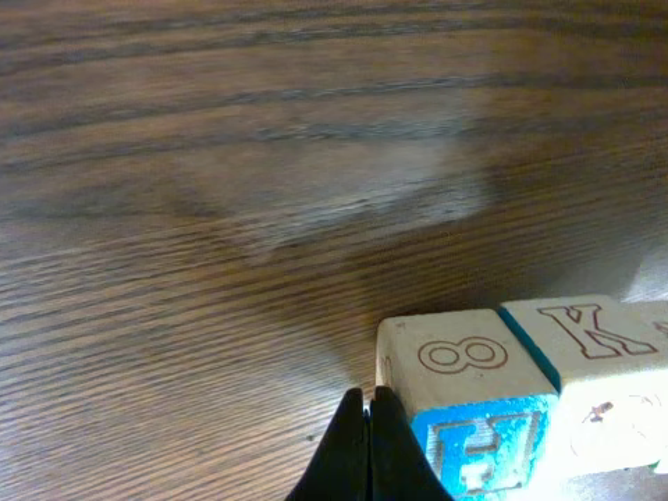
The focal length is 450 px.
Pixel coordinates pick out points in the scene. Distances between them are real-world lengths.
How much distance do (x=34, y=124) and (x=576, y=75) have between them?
0.108 metres

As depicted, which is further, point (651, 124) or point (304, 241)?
point (651, 124)

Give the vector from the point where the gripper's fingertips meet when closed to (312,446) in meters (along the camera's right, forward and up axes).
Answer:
(-0.013, 0.022, -0.016)

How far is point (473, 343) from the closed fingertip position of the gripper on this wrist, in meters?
0.027

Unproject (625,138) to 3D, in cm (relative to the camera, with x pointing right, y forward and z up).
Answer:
(7.8, 11.4, 3.0)

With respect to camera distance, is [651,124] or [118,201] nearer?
[118,201]

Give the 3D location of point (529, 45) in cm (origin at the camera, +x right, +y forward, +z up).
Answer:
(4.2, 9.3, 4.4)

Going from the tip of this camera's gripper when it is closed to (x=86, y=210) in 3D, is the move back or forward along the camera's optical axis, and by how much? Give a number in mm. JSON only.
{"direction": "back", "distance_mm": 17}

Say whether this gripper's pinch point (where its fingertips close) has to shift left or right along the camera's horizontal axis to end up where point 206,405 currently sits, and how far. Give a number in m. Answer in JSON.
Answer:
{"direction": "left", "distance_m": 0.035}

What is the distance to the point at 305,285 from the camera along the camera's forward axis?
9.7cm

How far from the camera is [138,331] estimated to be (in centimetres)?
8.9

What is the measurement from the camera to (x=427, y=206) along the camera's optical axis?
0.330ft

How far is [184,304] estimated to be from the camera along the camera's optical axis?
90mm

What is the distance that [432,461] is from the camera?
8.6cm

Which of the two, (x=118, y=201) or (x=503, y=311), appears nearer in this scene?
(x=118, y=201)

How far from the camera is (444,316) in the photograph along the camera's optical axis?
0.106 meters

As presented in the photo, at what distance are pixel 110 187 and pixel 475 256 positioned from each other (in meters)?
0.081

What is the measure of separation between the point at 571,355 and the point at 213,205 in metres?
0.077

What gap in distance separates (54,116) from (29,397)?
0.168ft

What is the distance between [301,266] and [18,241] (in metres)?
0.048

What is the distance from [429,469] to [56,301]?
6.8 cm

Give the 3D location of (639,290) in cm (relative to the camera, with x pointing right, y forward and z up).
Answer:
(10.3, 14.3, -1.3)

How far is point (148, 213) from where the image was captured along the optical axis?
0.081 meters

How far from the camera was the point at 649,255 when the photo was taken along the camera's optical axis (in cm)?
13.8

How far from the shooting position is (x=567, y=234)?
0.394 ft
